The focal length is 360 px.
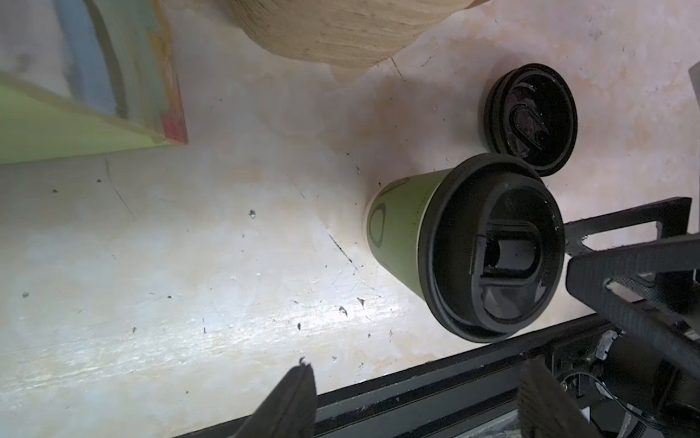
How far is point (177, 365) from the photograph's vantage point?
23.8cm

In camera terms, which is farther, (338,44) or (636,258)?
(338,44)

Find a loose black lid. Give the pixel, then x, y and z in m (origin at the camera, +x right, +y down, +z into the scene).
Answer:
[532, 117], at (0.166, -0.085, 0.300)

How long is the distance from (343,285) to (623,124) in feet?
1.250

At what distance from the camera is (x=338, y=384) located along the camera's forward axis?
0.906 feet

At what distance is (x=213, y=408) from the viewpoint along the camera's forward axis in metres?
0.248

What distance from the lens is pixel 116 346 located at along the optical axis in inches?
8.91

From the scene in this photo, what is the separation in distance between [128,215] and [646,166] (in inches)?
21.02

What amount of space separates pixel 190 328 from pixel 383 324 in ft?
0.420

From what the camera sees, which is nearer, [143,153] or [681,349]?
[681,349]

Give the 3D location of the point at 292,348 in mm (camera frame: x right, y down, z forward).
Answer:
(-35, 79, 261)

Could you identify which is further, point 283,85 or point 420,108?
point 420,108

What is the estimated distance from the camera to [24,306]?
0.693 ft

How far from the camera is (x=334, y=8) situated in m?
0.138

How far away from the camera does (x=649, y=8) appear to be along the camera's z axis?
388mm

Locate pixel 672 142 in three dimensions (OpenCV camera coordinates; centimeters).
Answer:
(44.2, -9.7, 42.5)

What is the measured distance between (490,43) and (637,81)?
0.249 m

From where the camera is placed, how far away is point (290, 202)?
0.822 ft
